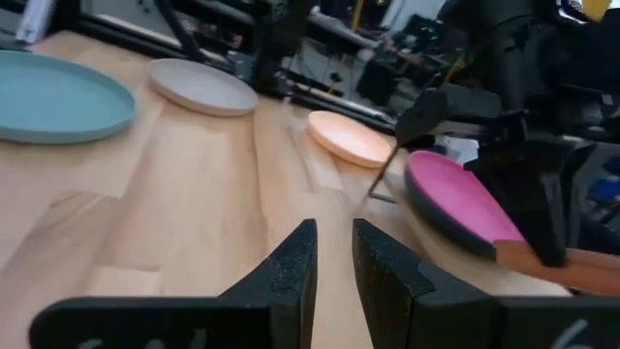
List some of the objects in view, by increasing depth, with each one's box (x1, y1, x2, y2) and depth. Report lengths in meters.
1. teal plate: [0, 51, 136, 144], 0.361 m
2. light gray plate: [149, 58, 258, 116], 0.545 m

